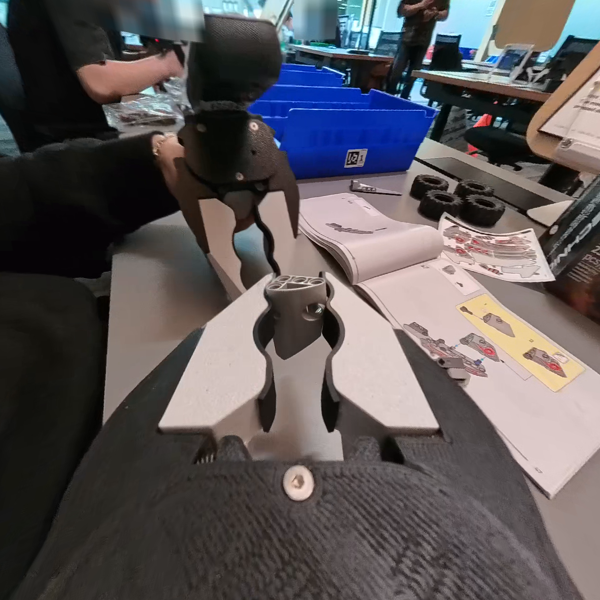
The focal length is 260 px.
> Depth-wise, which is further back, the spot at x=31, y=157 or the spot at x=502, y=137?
It would be the spot at x=502, y=137.
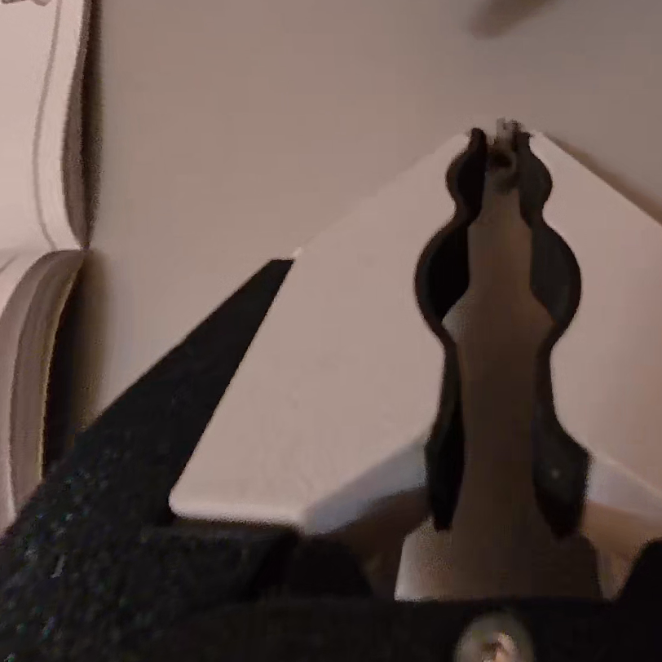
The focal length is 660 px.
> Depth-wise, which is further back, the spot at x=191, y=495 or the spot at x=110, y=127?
It would be the spot at x=110, y=127.
